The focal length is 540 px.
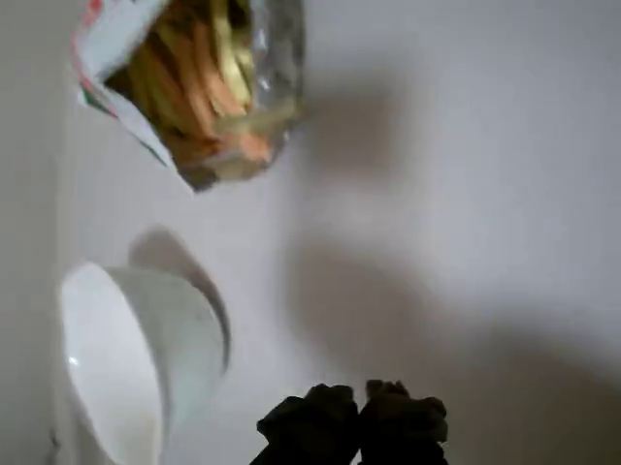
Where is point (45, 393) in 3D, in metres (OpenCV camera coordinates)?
(-0.315, 0.170, 0.437)

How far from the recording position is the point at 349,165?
0.669 feet

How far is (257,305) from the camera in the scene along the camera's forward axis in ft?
0.841

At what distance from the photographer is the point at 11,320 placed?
382 millimetres

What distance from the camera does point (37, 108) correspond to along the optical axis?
1.163ft

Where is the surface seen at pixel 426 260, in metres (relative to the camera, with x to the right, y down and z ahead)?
(0.028, 0.011, 0.190)

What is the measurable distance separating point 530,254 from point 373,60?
0.089 meters

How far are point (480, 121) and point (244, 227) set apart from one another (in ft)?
0.429

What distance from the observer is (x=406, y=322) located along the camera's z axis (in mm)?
201

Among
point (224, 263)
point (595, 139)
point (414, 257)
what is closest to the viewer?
point (595, 139)

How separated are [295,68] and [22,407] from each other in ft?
1.468

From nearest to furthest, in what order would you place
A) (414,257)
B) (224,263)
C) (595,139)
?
(595,139) → (414,257) → (224,263)

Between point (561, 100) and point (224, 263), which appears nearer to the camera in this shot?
point (561, 100)

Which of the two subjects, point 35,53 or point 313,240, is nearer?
point 313,240

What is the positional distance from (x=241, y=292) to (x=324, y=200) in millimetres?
77

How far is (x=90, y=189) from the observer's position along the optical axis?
364 mm

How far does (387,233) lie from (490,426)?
8.5 cm

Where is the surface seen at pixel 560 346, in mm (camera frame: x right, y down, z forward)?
(70, 39, 161)

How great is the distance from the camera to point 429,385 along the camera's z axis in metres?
0.198

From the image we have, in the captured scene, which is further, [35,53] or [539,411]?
[35,53]

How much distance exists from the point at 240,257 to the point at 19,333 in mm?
301

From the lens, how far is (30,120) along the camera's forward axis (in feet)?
1.155

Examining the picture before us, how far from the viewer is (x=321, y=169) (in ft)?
0.700
